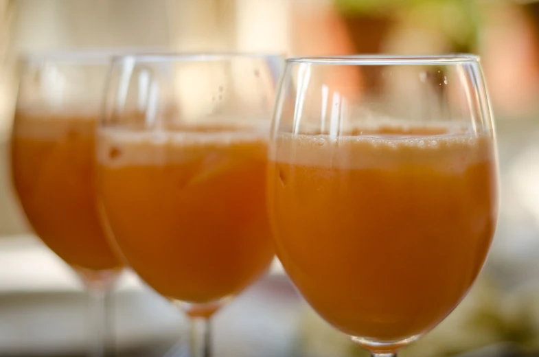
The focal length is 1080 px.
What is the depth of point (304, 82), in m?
0.379
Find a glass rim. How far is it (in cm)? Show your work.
Position in the image: (387, 59)
Opposite edges: (285, 60), (479, 59)
Size in pixels = √((479 − 285)² + (60 − 59)²) = 194 px
Actual size ≈ 6.6 cm
Distance = focal length × actual size / size in pixels = 1080 × 6.6 / 194 = 36.7 cm
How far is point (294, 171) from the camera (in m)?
0.378
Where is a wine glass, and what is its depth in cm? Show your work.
Position in the image: (382, 189)
Opposite edges: (382, 57), (384, 355)
Size in pixels = √((384 − 382)² + (355 − 57)²) = 298 px
Actual size ≈ 10.3 cm
Distance = focal length × actual size / size in pixels = 1080 × 10.3 / 298 = 37.3 cm
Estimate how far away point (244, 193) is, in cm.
42.6
